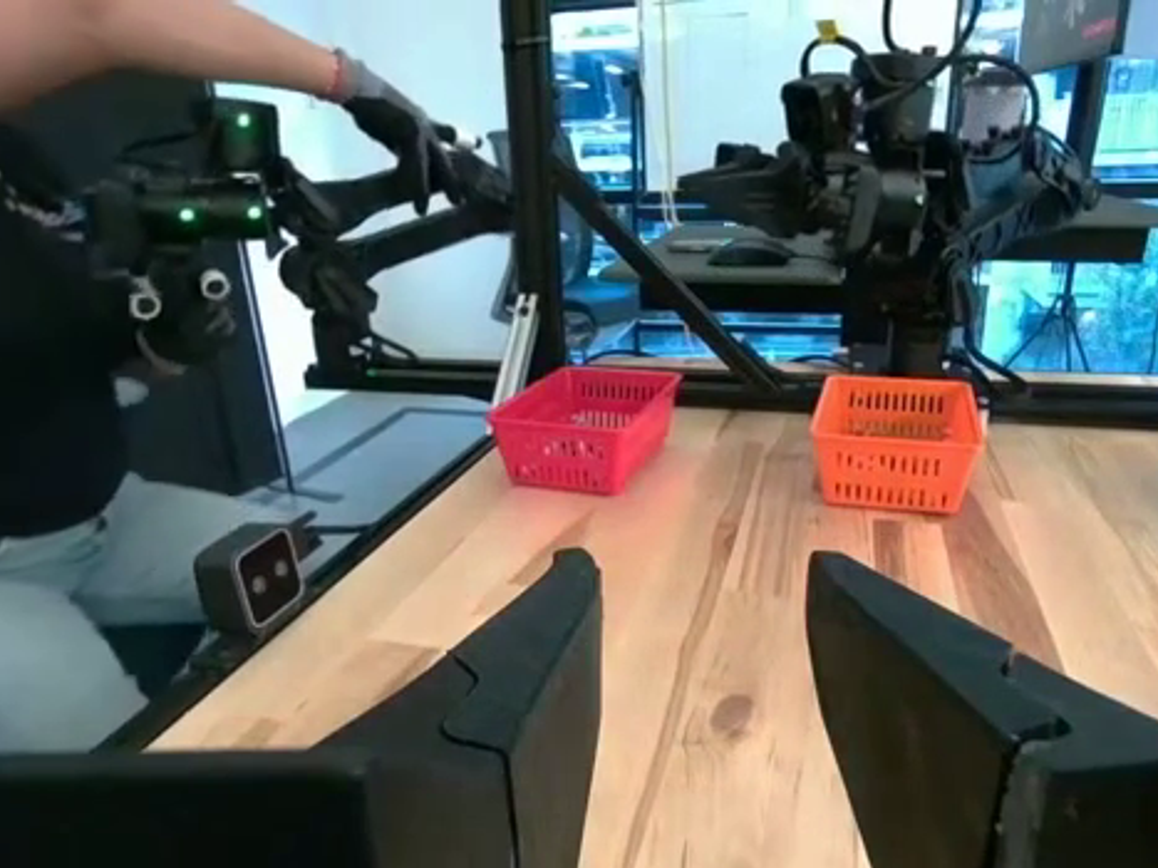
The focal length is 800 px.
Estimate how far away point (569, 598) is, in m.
0.086
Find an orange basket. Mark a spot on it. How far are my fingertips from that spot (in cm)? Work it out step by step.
Where the fingertips would meet: pixel (718, 582), depth ≈ 10.9 cm
Orange basket: pixel (876, 450), depth ≈ 54.1 cm
Forward = object depth − fingertip depth = 54.1 − 10.9 = 43.2 cm
Right of the fingertips ≈ 14.9 cm
Down from the fingertips ≈ -1.6 cm
Total distance = √(forward² + right² + down²) = √(43.2² + 14.9² + (-1.6)²) = 45.7 cm
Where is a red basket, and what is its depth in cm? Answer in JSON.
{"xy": [606, 398], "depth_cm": 71.3}
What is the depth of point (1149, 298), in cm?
284.6
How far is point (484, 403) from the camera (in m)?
0.857
